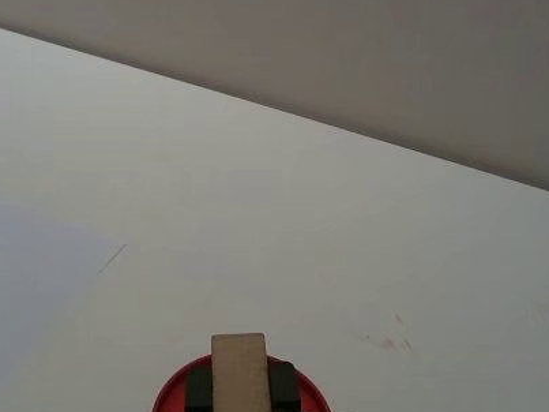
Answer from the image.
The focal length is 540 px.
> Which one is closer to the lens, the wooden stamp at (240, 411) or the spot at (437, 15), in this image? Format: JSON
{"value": "wooden stamp at (240, 411)"}
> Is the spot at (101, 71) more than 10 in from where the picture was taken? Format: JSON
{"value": true}
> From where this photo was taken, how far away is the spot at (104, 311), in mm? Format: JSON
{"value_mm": 226}
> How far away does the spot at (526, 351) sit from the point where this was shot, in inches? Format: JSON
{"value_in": 9.7}
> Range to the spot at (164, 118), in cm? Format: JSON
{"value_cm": 36.1}
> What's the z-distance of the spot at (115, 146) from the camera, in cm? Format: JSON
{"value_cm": 32.5}
